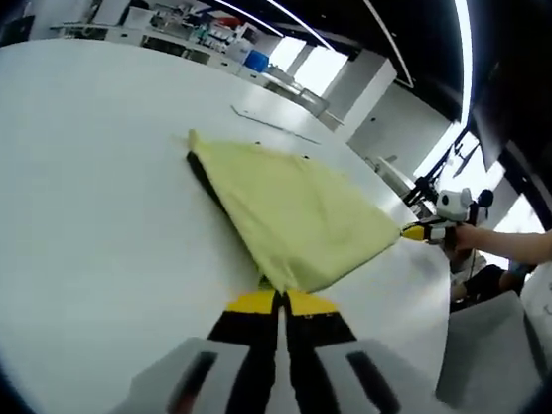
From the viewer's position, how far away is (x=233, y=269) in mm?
140

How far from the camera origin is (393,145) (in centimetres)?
434.2

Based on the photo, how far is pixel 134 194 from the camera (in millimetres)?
133

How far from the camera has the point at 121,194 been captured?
0.411ft

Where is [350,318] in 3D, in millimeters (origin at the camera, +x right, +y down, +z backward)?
(66, 99, -159)

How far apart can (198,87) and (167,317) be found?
0.487 m

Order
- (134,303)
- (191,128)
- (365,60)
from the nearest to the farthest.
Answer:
(134,303), (191,128), (365,60)

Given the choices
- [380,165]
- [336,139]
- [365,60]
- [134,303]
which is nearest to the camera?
[134,303]

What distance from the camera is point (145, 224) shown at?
12.3 cm

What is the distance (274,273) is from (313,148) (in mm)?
440

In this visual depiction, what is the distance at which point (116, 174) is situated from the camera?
13.3 centimetres

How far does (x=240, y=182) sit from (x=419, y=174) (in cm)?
507.6

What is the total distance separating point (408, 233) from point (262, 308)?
0.381 m

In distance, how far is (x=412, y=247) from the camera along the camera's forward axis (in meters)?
0.419

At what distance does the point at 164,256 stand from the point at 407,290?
318 mm

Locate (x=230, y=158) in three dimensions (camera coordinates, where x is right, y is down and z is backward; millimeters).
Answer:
(-51, -55, -228)

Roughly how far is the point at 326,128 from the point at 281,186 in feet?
2.860

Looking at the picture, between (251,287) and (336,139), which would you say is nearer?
(251,287)

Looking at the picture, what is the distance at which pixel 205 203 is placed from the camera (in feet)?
0.564

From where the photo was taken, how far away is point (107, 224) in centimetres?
10.3

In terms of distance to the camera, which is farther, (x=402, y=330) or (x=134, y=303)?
(x=402, y=330)

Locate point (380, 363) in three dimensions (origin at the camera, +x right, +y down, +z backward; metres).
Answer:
(0.034, 0.051, -0.047)
